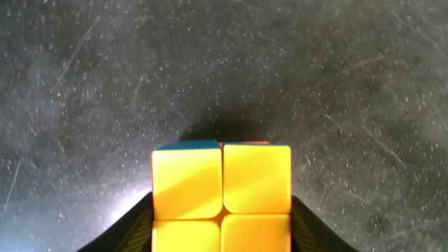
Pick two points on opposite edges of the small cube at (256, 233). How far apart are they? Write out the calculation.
Real span ≈ 2.4 cm
Edges: (221, 233), (290, 233)
Span in pixels = 290 - 221 = 69 px
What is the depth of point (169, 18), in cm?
13.3
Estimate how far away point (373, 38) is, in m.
0.132
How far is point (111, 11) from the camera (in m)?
0.133
